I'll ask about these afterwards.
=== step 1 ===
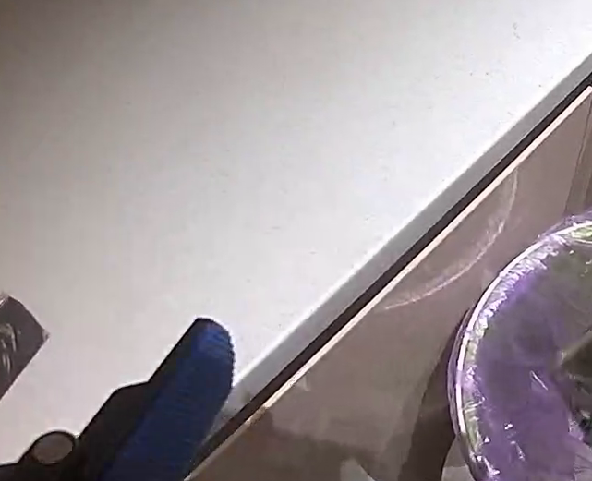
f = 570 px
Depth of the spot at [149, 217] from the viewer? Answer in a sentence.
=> The camera is 277 mm from the spot at [149, 217].
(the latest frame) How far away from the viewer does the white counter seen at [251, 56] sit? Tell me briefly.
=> About 330 mm.
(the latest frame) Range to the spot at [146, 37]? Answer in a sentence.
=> The spot at [146, 37] sits about 372 mm away.
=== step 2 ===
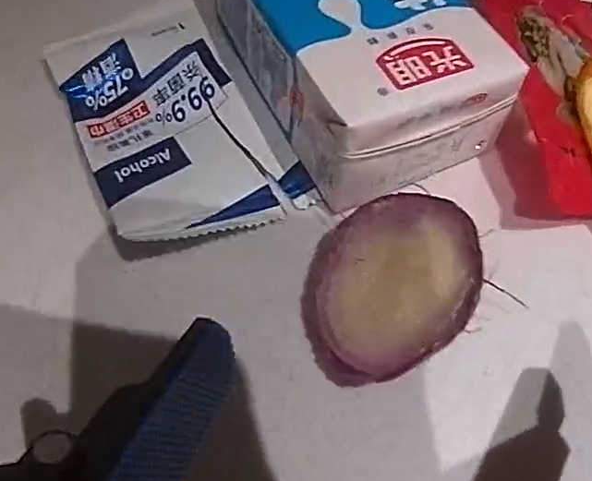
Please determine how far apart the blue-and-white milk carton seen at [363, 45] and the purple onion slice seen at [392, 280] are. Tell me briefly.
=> Roughly 65 mm in a straight line.
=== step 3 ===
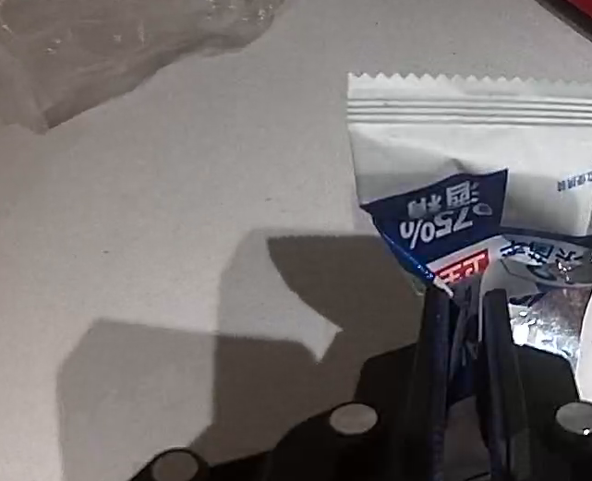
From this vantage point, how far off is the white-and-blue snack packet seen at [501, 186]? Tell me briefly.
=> Estimated at 104 mm.
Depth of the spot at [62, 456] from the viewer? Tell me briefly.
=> Around 193 mm.
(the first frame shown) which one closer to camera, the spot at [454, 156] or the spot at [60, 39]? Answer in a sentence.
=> The spot at [454, 156] is closer.
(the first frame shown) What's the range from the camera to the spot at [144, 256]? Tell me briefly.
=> Roughly 265 mm.
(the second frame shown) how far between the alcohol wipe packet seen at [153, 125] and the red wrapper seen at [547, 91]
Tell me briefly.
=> Roughly 134 mm.
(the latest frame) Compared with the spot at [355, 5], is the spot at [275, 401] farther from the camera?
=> No
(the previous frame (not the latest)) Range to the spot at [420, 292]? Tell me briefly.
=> Maybe 138 mm.
